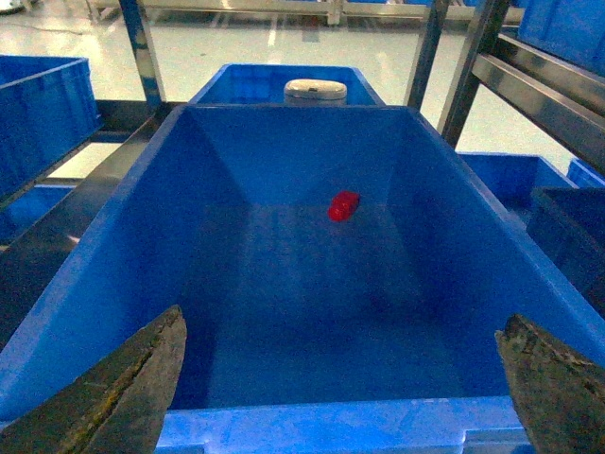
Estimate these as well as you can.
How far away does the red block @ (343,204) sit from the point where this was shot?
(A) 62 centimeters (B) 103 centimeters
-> (A) 62 centimeters
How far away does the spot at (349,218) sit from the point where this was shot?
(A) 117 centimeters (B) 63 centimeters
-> (B) 63 centimeters
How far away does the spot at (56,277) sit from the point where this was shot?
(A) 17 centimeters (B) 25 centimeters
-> (B) 25 centimeters
